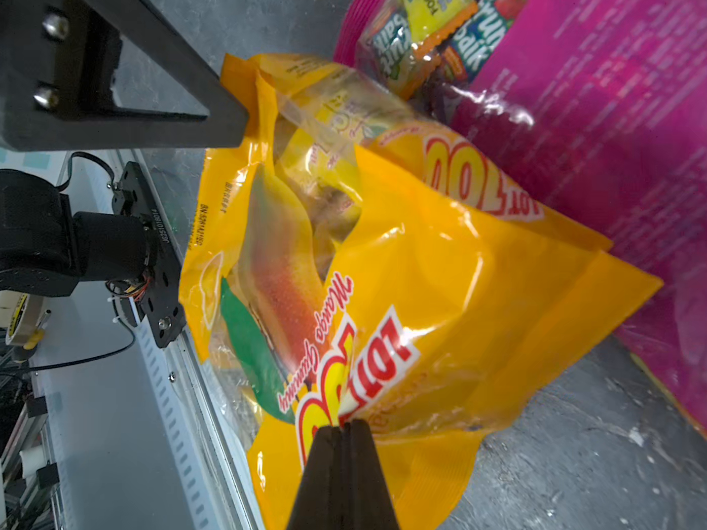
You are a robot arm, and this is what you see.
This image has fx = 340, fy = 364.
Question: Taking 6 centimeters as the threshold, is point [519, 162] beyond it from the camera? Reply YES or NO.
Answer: YES

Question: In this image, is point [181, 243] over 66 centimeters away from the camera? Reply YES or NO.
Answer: NO

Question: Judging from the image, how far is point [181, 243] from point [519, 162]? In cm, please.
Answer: Roughly 30.6 centimeters

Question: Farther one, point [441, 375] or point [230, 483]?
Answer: Point [230, 483]

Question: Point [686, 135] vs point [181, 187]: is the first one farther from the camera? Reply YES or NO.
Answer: NO

